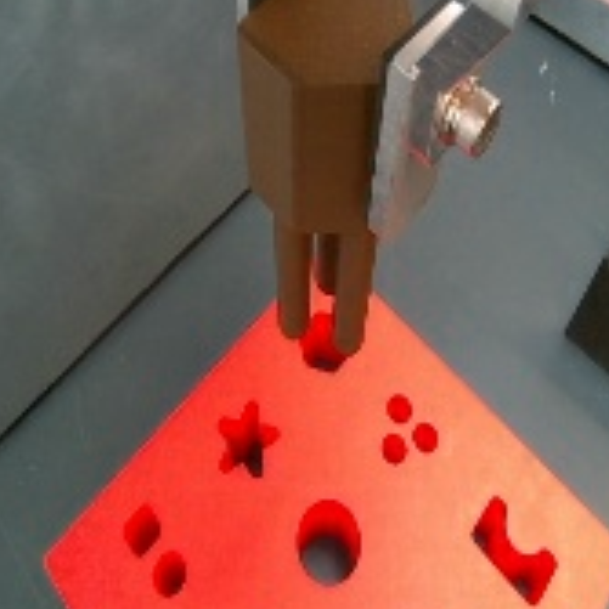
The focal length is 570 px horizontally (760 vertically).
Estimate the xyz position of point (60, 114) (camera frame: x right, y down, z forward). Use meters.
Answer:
(-0.175, -0.102, 0.398)

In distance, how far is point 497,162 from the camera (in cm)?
50.3

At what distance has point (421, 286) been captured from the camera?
0.45 meters

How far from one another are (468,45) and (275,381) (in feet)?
0.89

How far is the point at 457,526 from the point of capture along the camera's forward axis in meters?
0.33

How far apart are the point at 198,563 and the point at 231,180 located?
240mm

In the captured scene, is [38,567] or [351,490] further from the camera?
[38,567]

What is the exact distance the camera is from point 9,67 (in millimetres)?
378

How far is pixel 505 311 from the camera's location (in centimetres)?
44.2

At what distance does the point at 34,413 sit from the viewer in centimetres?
40.8

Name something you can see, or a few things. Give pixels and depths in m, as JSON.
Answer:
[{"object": "red board", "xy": [348, 519], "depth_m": 0.338}]

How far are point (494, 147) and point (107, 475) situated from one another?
0.38 m

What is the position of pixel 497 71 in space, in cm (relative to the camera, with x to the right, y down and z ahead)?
(19.0, -17.2, 55.2)

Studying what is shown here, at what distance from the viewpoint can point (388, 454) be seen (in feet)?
1.18

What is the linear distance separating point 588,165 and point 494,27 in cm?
45.6

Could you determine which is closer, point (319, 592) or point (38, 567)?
point (319, 592)

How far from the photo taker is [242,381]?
363 millimetres

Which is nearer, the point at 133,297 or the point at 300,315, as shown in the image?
the point at 300,315
